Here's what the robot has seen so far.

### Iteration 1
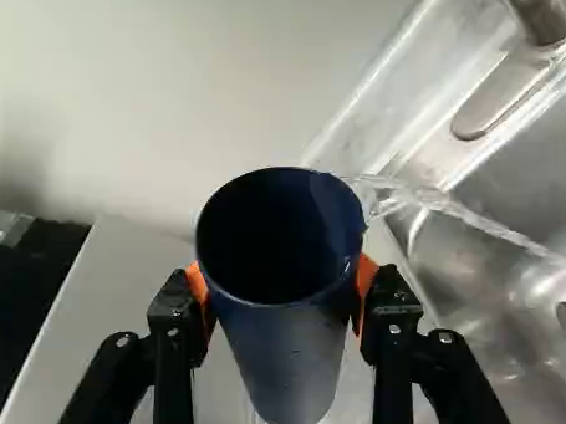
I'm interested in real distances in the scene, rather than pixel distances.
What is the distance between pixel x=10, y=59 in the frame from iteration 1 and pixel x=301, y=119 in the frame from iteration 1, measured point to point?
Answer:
0.364m

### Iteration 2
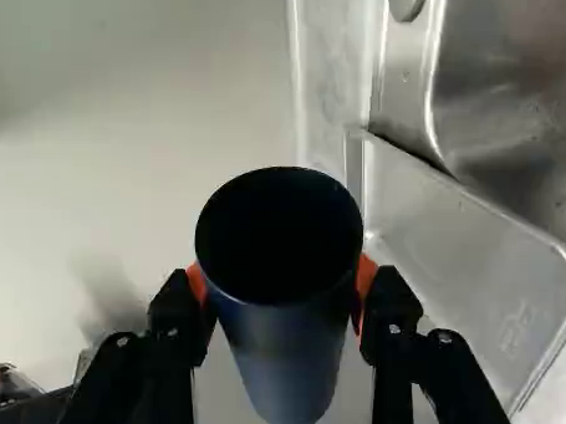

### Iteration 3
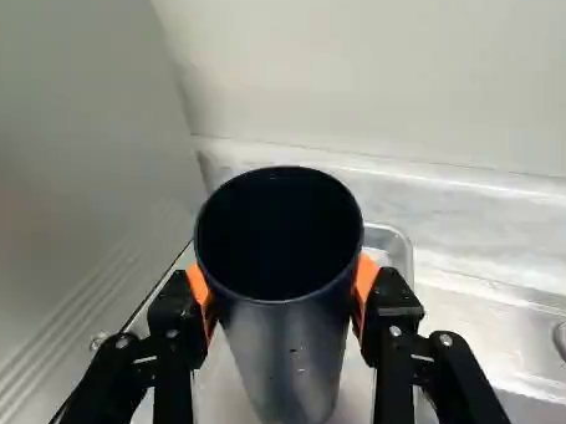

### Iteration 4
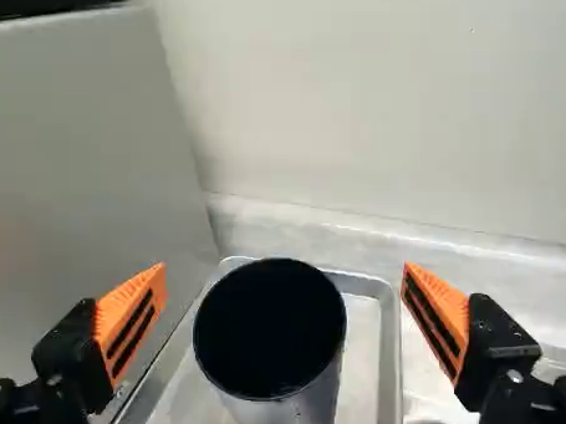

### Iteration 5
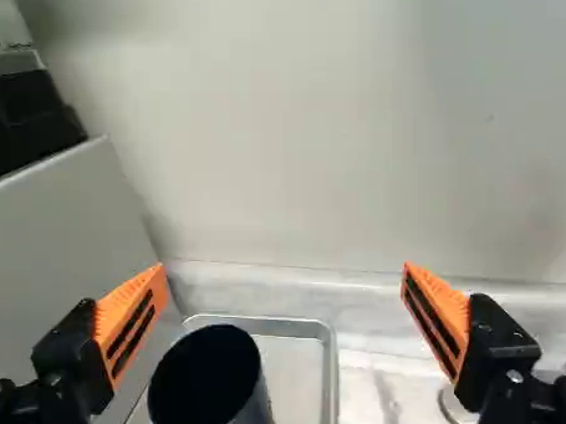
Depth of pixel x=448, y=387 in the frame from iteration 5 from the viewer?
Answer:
0.363m
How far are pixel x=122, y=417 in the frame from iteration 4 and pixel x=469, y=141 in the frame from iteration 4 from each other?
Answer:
0.404m
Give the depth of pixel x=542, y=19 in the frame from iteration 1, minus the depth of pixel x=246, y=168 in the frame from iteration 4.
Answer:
-0.136m
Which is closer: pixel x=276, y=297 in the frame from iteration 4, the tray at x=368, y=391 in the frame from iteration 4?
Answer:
pixel x=276, y=297 in the frame from iteration 4
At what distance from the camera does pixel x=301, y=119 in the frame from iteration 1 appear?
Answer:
0.427m
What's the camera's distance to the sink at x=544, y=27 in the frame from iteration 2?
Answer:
0.277m
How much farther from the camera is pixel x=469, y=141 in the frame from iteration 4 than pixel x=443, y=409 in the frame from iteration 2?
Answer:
0.167m
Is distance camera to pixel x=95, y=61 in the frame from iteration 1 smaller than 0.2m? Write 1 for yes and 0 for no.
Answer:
0
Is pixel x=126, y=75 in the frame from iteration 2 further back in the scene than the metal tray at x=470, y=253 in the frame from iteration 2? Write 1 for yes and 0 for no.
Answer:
1
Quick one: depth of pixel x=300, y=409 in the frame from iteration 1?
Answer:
0.159m
